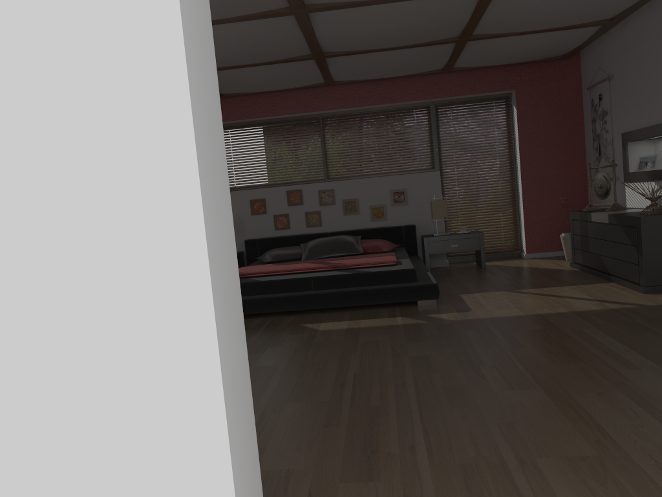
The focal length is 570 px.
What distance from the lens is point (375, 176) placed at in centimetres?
752

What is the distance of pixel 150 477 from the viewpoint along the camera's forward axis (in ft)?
3.48

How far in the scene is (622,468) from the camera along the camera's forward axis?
1878mm

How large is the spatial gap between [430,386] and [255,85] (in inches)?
180

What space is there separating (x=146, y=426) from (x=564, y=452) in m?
1.57

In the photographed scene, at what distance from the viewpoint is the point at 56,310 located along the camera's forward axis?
105 centimetres

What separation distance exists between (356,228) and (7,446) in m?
6.31

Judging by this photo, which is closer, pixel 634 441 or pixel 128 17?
pixel 128 17

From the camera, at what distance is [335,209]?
7.29m

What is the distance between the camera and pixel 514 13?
15.4 ft

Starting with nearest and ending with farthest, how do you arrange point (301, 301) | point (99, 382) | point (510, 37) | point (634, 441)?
point (99, 382)
point (634, 441)
point (301, 301)
point (510, 37)

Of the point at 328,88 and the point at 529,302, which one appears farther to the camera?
the point at 328,88

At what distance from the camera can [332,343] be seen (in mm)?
3892

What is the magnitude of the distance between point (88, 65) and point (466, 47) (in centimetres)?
543

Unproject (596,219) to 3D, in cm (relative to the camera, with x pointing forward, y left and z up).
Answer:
(542, -251, 27)

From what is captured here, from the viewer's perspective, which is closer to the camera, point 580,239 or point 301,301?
point 301,301

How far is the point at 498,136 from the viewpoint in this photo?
24.0ft

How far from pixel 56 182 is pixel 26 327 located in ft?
0.90

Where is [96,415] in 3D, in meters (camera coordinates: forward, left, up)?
(1.06, 0.43, -0.31)

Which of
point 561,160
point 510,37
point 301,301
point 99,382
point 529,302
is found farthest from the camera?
point 561,160

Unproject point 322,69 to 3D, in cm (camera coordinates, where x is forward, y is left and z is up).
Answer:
(614, 9, 191)

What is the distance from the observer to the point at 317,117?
751 centimetres

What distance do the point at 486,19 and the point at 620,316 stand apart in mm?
2673
